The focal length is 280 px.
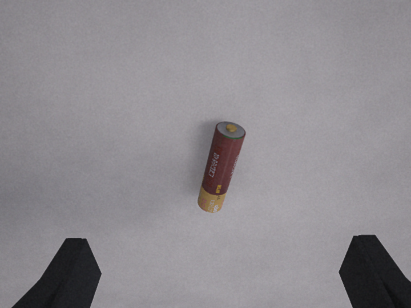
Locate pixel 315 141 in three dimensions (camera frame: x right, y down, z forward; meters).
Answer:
(0.057, -0.007, 0.148)

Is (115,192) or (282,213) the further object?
(282,213)

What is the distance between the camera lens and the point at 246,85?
12.5cm

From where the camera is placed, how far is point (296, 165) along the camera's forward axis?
158mm

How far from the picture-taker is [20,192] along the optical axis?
15.2 centimetres

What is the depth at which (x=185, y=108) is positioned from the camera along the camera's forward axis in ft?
0.425

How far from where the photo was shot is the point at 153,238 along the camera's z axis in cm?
18.7

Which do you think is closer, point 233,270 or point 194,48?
point 194,48

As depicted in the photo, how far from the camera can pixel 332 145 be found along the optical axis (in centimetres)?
15.1

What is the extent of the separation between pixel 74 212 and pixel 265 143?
115 mm

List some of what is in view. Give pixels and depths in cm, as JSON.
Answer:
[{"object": "battery", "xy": [220, 165], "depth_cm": 13.4}]

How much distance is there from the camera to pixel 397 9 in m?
0.111

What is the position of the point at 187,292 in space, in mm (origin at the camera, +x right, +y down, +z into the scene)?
(-15, 116, 237)

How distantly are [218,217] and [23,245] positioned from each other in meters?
0.125

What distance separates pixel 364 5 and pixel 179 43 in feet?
0.239

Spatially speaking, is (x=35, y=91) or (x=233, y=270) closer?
(x=35, y=91)

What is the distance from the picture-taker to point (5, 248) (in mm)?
180

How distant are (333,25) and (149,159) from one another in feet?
0.334
